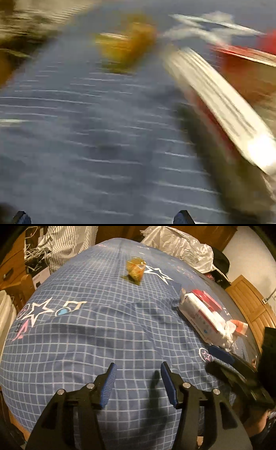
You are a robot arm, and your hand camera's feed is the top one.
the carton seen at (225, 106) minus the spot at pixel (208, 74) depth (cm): -3
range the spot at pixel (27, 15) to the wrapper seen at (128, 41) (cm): 97
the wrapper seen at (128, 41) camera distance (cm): 31
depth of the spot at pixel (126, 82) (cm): 29
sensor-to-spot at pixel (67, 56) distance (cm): 40
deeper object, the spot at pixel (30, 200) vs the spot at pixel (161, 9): spot at pixel (161, 9)
